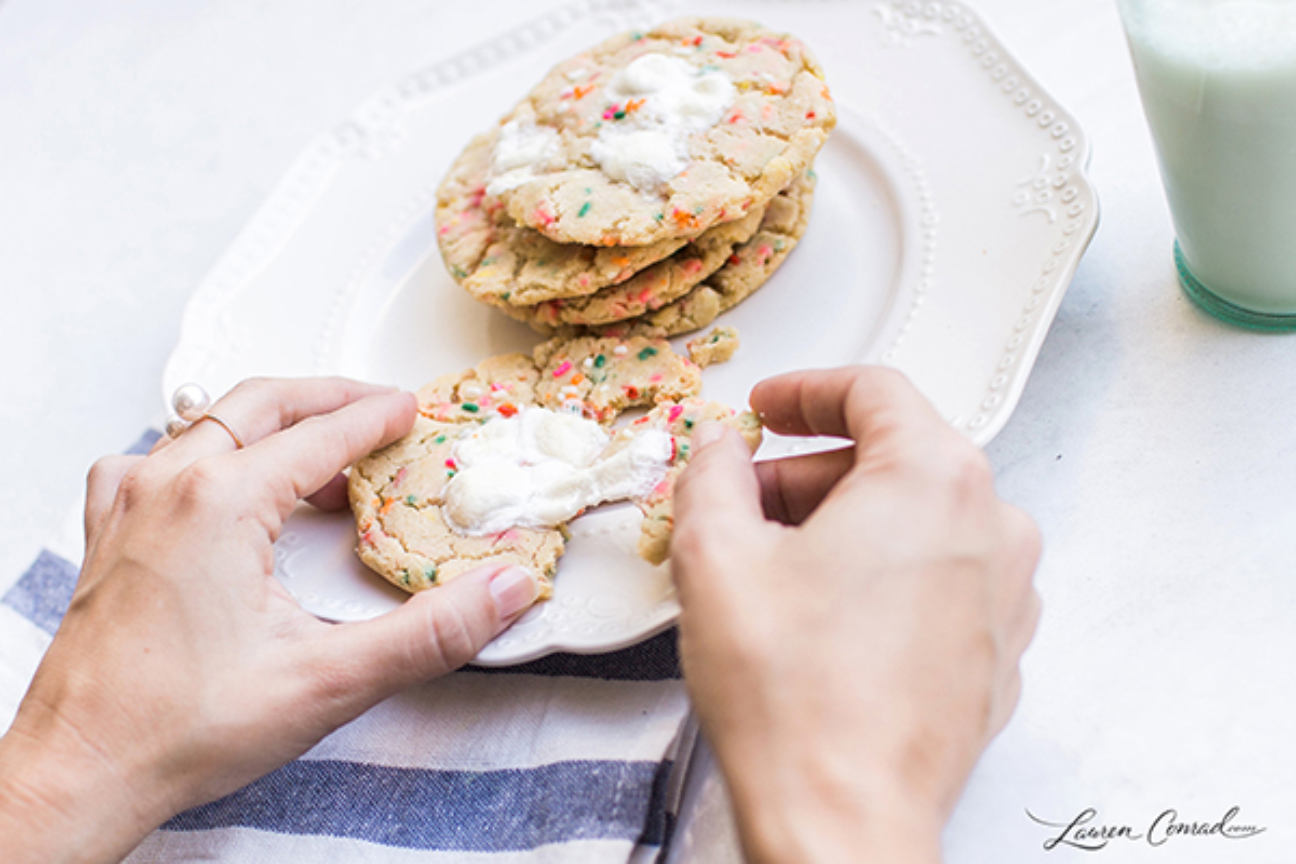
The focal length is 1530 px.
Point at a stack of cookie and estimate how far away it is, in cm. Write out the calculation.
Pixel: (640, 180)
Edge pixels: (454, 275), (826, 89)
Span in the image = sqrt((826 - 454)^2 + (275 - 89)^2) = 416 px
Actual span ≈ 10.8 cm
Distance from the camera = focal length * actual span / span in the image = 1530 * 10.8 / 416 = 39.7 cm
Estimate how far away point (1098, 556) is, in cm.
34.3
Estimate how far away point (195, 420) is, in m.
0.359
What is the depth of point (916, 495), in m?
0.274
